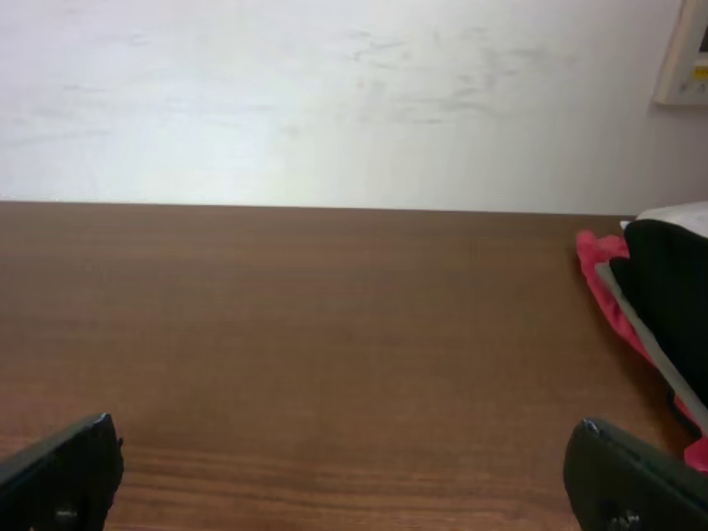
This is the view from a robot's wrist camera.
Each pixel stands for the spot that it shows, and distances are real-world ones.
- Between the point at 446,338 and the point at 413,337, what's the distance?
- around 1.0 inches
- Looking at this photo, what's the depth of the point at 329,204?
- around 24.7 inches
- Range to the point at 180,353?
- around 14.7 inches
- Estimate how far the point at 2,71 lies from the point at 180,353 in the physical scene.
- around 17.7 inches
